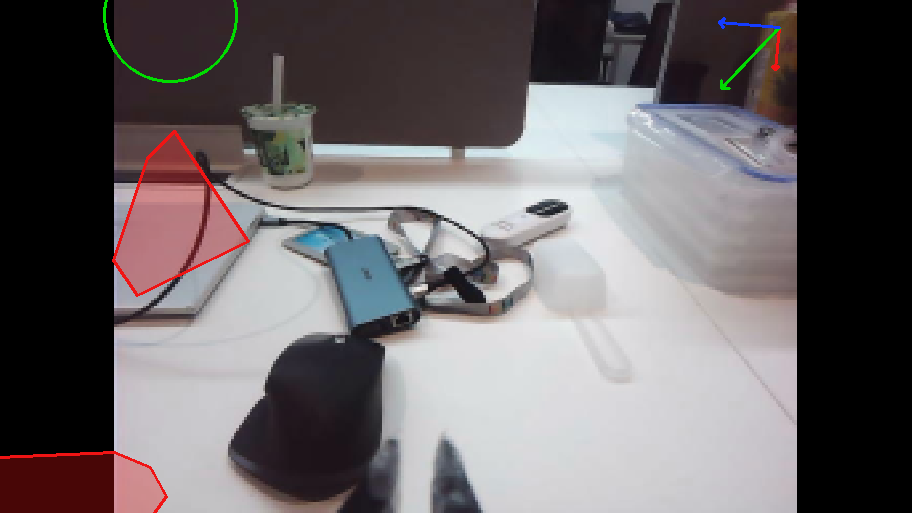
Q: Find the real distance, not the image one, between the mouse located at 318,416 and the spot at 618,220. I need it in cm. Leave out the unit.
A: 43.9
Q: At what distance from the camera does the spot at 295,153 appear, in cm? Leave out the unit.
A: 61.6
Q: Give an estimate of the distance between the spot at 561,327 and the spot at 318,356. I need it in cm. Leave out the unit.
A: 19.4
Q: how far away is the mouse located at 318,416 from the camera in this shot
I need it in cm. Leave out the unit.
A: 25.5
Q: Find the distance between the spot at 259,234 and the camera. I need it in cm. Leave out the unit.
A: 52.1
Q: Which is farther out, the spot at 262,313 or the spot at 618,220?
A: spot at 618,220
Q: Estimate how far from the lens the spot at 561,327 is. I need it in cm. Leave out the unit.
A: 39.1
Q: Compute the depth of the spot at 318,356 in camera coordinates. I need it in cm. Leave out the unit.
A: 29.0
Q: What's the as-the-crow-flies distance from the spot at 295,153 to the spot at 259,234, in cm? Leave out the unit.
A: 14.3
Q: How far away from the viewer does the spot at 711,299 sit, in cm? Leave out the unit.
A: 43.4
